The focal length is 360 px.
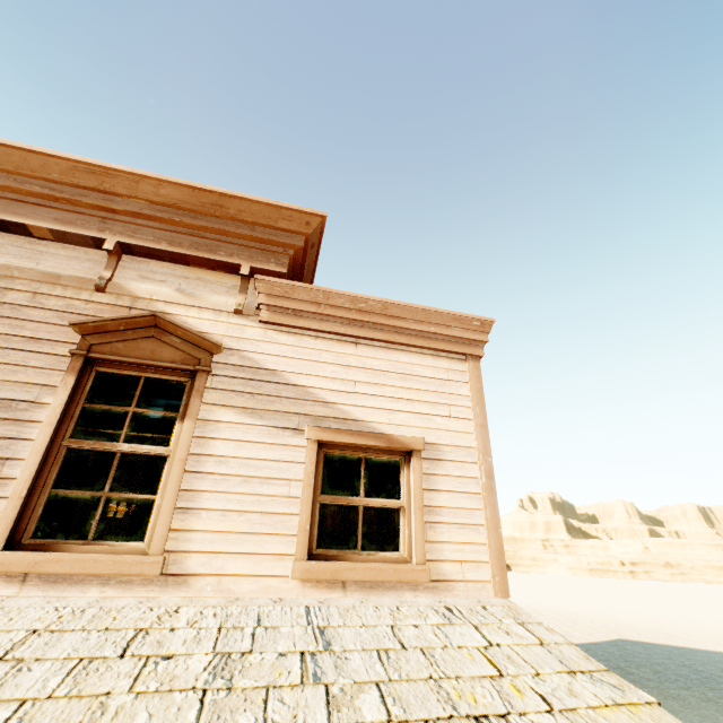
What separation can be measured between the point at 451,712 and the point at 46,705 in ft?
6.52

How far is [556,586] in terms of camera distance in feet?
177

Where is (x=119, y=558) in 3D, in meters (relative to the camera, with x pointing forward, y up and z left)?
(2.87, -1.56, 1.92)

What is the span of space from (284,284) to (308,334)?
659 mm

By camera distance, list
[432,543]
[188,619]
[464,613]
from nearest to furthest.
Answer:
[188,619], [464,613], [432,543]

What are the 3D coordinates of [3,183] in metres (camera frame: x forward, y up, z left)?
(3.71, 1.83, 3.67)

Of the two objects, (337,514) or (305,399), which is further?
(337,514)

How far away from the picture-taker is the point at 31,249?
152 inches

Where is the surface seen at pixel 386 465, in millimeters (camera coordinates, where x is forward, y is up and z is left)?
(4031, -1165, -283)

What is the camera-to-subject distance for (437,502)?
3742 millimetres

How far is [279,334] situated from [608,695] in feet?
12.7

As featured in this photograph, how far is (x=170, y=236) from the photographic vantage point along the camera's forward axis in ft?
13.4

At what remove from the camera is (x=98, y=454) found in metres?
11.2

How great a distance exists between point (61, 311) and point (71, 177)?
145cm

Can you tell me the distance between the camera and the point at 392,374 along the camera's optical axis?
4.27 meters

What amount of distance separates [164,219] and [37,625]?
3706mm

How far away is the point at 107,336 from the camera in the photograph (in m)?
3.63

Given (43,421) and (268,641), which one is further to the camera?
(43,421)

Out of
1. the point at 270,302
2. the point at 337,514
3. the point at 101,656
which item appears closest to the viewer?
the point at 101,656

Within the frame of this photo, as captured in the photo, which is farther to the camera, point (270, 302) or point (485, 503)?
point (270, 302)

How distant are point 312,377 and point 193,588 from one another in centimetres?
214

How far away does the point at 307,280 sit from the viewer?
17.4 ft

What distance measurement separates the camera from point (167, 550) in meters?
3.01
